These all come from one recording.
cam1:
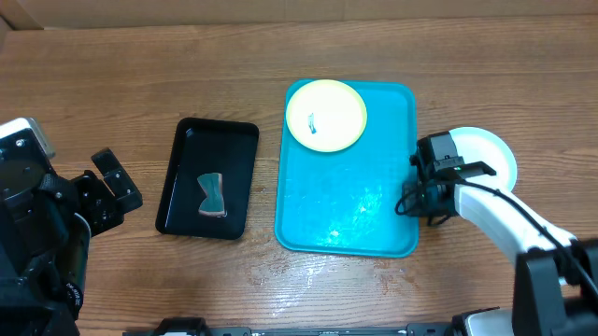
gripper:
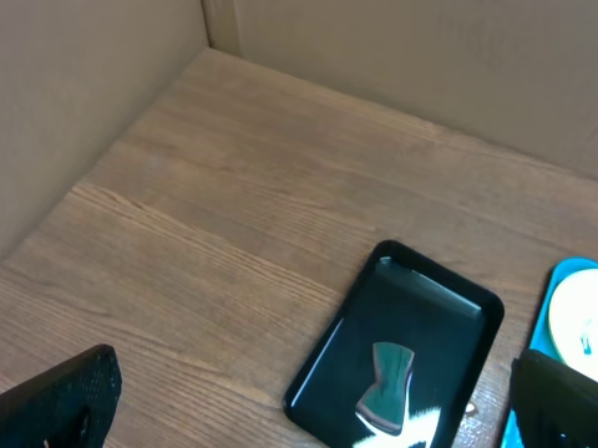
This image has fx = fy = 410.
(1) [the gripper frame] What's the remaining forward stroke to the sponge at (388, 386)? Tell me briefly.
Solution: 29 centimetres forward.
